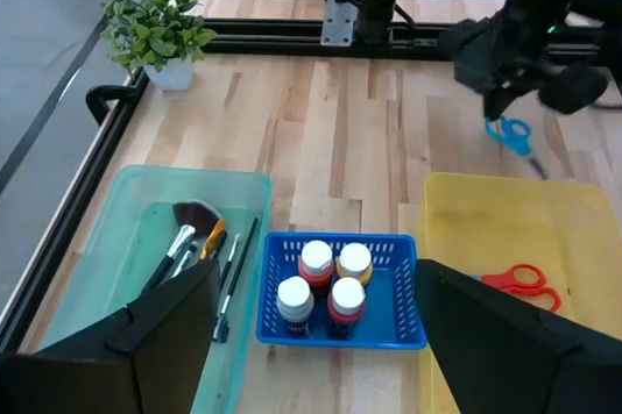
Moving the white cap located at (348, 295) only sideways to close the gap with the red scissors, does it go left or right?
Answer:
right
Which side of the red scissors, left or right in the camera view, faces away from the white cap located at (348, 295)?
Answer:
right
